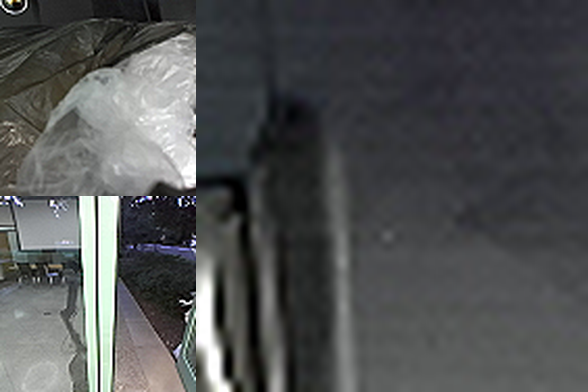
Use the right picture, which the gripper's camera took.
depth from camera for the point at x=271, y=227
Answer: 42.9 cm
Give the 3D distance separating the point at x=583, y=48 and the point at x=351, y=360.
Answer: 19.4 cm
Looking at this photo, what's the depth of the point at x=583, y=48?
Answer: 42.8 cm
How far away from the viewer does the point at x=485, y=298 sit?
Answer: 41.6 cm
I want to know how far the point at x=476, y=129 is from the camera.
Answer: 42.9 cm
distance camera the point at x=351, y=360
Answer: 39.9 cm
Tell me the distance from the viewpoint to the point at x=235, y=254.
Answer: 41.1 cm
